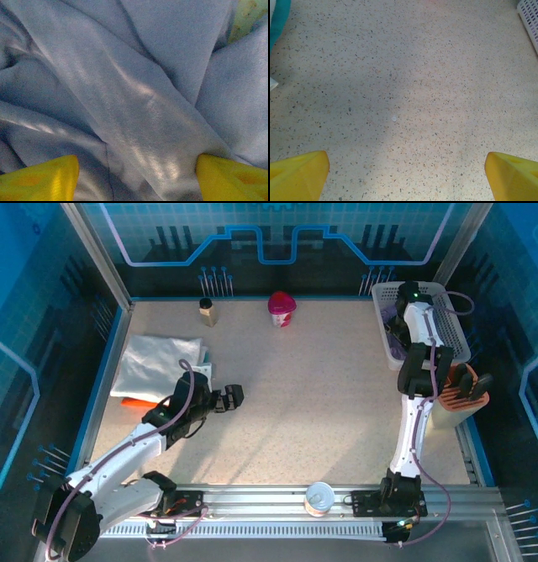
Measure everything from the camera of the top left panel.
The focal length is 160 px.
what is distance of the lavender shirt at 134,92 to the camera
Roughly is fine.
8 cm
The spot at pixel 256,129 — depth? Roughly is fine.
9 cm
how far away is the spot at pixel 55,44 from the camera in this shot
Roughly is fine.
9 cm
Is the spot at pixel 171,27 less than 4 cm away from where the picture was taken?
no
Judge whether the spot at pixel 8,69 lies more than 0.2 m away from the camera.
no
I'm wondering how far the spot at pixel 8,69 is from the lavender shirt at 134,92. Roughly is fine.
8 cm
